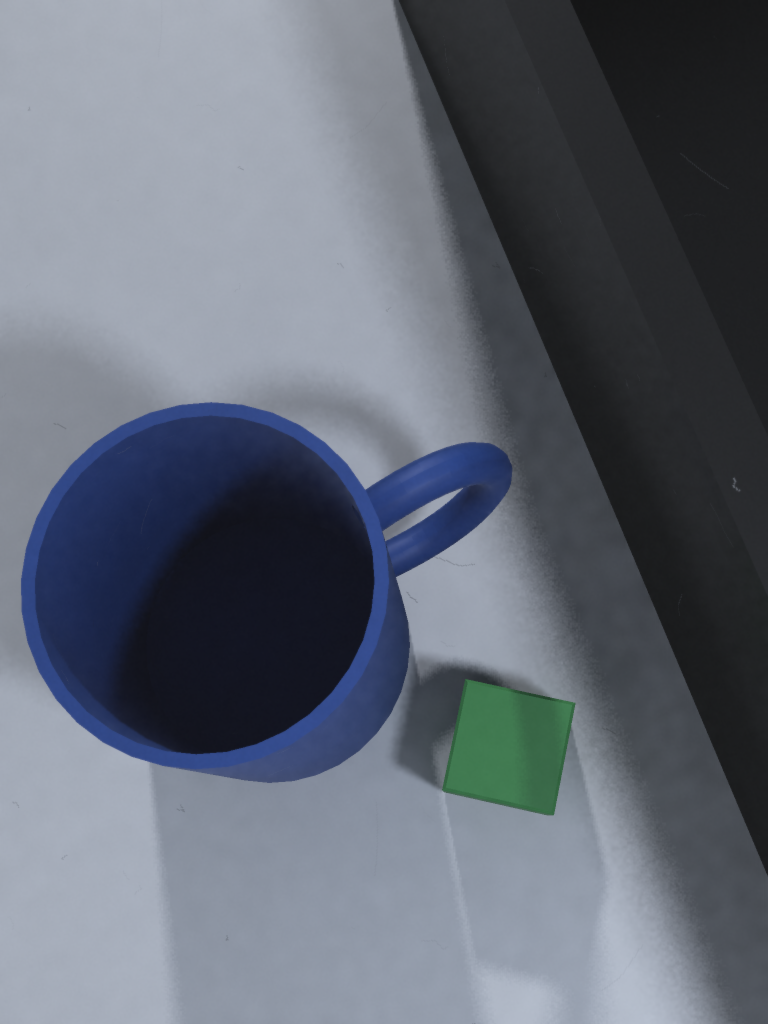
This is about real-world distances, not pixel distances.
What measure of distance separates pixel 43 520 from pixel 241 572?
108mm

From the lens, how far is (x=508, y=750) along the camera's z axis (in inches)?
14.17

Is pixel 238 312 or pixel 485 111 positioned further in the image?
pixel 238 312

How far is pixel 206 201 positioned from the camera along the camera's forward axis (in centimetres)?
42.9

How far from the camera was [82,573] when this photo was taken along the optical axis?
32.9cm

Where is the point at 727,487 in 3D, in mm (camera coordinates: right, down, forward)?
(68, -5, 279)

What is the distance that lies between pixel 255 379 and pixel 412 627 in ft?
0.29

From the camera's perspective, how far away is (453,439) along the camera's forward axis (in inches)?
16.09

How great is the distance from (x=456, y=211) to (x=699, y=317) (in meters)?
0.15

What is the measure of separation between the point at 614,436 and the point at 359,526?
7.3 cm

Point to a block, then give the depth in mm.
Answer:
(509, 747), 360 mm

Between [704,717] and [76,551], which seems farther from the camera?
[704,717]

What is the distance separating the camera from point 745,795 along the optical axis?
367 mm

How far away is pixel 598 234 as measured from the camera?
0.985ft

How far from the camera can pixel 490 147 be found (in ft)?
1.25

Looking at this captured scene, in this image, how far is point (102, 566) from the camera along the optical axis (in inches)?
13.48

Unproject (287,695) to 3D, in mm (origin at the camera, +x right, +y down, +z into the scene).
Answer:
(-27, 51, 391)

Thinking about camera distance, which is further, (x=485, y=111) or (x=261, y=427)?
(x=485, y=111)
